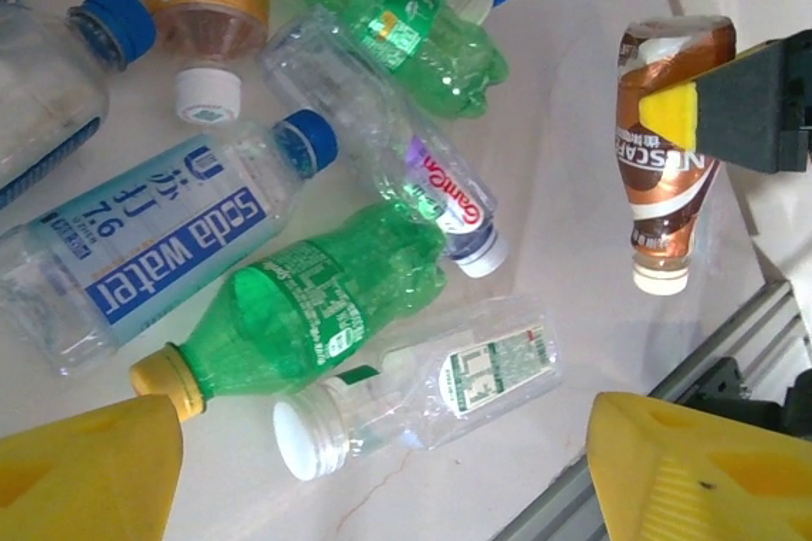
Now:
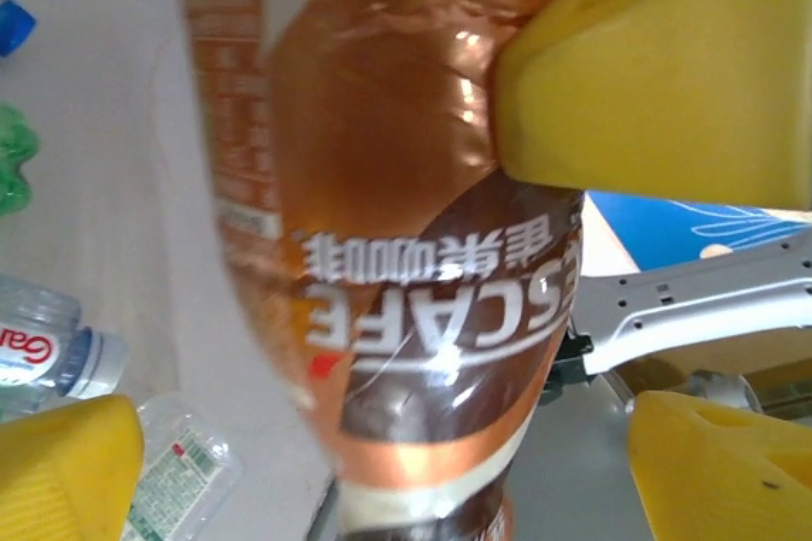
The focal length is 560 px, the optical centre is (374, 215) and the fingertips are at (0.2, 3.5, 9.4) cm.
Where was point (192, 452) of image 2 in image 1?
[537, 343]
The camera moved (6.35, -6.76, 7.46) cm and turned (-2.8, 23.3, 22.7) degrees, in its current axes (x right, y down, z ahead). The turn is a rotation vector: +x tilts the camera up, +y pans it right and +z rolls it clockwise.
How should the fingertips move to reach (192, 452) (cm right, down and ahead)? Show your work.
In image 1: (537, 343)
Lens distortion: small
Without the rotation = (537, 343) rotated by (2.8, -23.3, -22.7) degrees = (339, 284)
Disparity in y = 284 − 452 = -168 px
Pixels from centre = 284 − 215 = 69 px
Depth = (focal length × move down − pixels from centre × move ahead) ÷ disparity = (560 × (-6.76) − 69 × 7.46) ÷ (-168) = (-3785.6 − 514.74) ÷ (-168) = -4300.34 ÷ (-168) = 25.6 cm
Right of the camera = (x − centre x) × depth ÷ focal length = (192 − 374) × 25.6 ÷ 560 = -8.3 cm
Down from the camera = (y − centre y) × depth ÷ focal length = (452 − 215) × 25.6 ÷ 560 = 10.8 cm
Offset = (right, down, depth) − fingertips = (-8.3, 10.8, 25.6) − (0.2, 3.5, 9.4) = (-8.5, 7.3, 16.2) cm
If I closed now, would that point be between the fingertips? no
